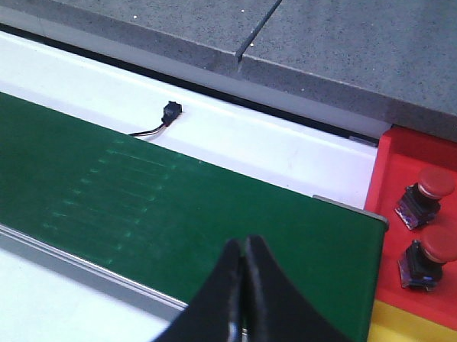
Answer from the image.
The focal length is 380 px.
Prompt: In gripper-forward terms, how far away is the red button at pixel column 442, row 246 from the tips? [centimeters]
Response: About 20 centimeters

